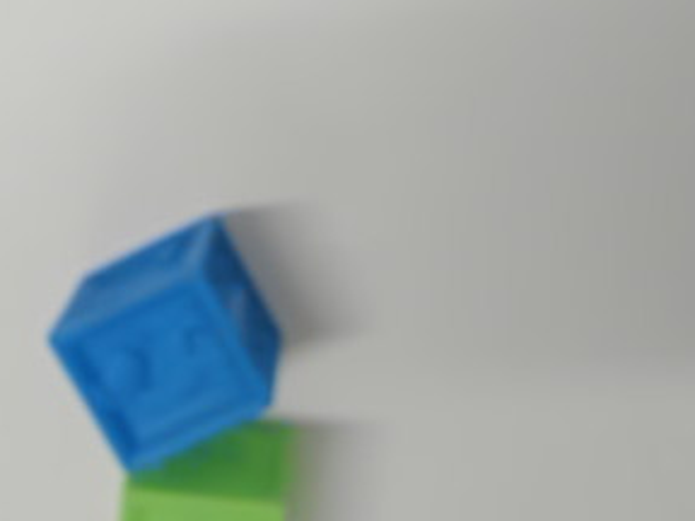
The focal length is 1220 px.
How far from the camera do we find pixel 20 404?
1.468 ft

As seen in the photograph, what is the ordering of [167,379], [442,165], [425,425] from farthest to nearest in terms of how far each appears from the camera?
[425,425] → [442,165] → [167,379]

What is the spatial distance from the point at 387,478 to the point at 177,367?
107mm

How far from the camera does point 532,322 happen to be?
17.17 inches

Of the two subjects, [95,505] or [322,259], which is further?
[95,505]

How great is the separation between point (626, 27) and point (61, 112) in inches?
7.54

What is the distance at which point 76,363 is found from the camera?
385 millimetres

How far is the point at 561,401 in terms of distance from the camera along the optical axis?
446 mm

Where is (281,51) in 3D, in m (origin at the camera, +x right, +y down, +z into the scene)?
(-0.022, -0.070, 0.404)

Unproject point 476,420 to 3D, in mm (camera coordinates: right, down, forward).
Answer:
(47, 58, 449)

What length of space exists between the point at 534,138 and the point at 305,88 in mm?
80

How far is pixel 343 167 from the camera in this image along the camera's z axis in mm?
418

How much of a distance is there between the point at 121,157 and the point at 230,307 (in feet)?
0.228

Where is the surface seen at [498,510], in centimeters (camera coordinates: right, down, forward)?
(5.5, 9.1, 46.1)

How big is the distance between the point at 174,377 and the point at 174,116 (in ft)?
0.290

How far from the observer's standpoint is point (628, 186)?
42.0 cm

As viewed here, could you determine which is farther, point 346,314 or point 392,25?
point 346,314

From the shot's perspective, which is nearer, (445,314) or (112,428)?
(112,428)

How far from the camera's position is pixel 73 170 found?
0.418m

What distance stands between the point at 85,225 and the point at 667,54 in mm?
206

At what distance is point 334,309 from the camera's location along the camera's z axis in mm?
435

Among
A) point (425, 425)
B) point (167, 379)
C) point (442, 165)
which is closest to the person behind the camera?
point (167, 379)

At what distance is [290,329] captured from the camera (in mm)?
438
